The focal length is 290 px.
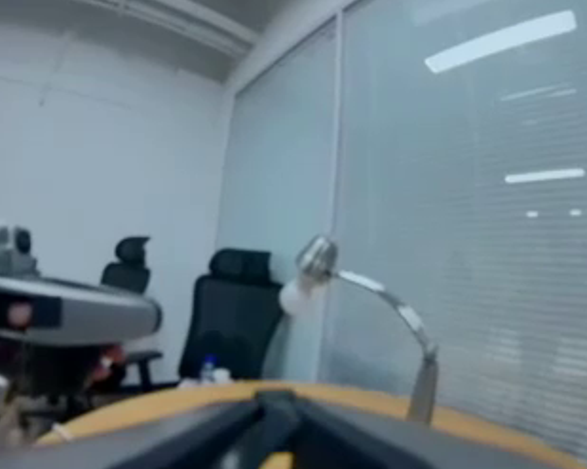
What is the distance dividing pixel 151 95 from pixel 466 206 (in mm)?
2192

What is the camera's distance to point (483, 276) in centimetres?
67.6

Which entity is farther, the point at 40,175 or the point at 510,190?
the point at 40,175

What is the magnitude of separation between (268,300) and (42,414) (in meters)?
1.49

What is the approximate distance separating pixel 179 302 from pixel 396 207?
167.8 centimetres

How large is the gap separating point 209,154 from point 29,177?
1.31 metres

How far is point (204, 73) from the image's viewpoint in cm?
221.7

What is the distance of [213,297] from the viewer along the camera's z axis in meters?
1.37

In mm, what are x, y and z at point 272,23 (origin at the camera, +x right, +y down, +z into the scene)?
(-130, -1538, 1841)

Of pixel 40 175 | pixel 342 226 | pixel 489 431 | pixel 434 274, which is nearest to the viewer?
pixel 489 431

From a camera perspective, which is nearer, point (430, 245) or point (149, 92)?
point (430, 245)

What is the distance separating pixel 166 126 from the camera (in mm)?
1994

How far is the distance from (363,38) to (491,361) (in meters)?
1.31

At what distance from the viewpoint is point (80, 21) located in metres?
1.60

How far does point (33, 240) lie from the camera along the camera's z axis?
141.0 centimetres

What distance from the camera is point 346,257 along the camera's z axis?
3.474 feet

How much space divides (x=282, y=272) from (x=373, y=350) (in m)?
0.60

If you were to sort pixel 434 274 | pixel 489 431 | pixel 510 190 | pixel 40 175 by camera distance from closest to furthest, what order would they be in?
pixel 489 431 → pixel 510 190 → pixel 434 274 → pixel 40 175

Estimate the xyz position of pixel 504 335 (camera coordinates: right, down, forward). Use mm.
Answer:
(532, 240, 603)

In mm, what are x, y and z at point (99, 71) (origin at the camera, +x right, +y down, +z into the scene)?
(-1395, -1239, 1704)

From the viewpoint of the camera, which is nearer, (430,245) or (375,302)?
(430,245)

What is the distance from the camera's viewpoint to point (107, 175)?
1.73 m

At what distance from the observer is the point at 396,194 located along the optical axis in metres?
0.93
